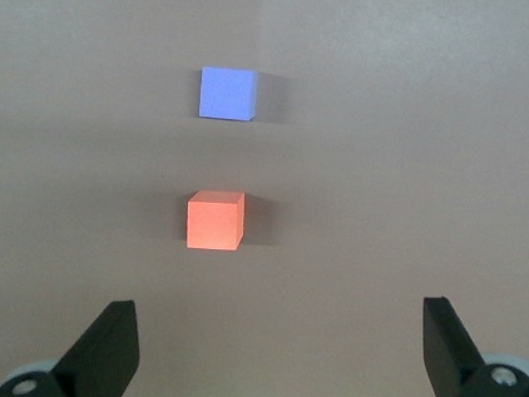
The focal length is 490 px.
Operator: sideways move needed to align with the blue block in inches? Number only. Count right as positive.
Robot: -3.4
Operator: For pointing straight at the blue block, is the needed shift up or down in the camera frame?
Robot: up
Operator: How far forward must the end effector still travel before its fingertips come level with the blue block in inches? Number only.
Robot: 16.7
